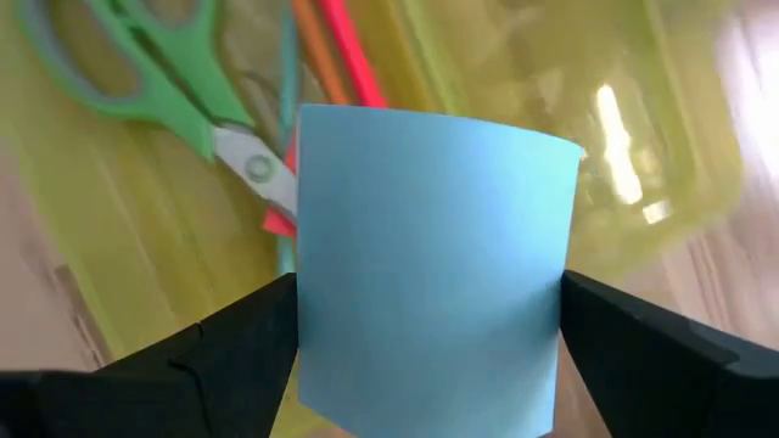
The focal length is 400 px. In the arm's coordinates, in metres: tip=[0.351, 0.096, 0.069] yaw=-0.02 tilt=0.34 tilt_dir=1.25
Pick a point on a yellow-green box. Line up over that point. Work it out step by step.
Yellow-green box: pixel (682, 158)
Going straight down, the gripper lands at: (435, 287)
Offset right in the image ≈ 0.149 m
Offset up in the image ≈ 0.048 m
Image right, in the arm's axes = (cos(yaw), sin(yaw)) = (cos(-0.02), sin(-0.02)) = (1.000, -0.020)
Image up, in the arm's axes = (-sin(yaw), cos(yaw)) = (0.020, 1.000)
Move = offset right * image right + offset up * image up = 0.149 * (1.000, -0.020) + 0.048 * (0.020, 1.000) = (0.150, 0.045) m
Target = tip + move = (0.351, 0.096) + (0.150, 0.045) = (0.501, 0.141) m
Distance to move = sqrt(0.150^2 + 0.045^2) = 0.157 m
Lined up to begin with (within 0.02 m)? 0.157 >= 0.02, so no
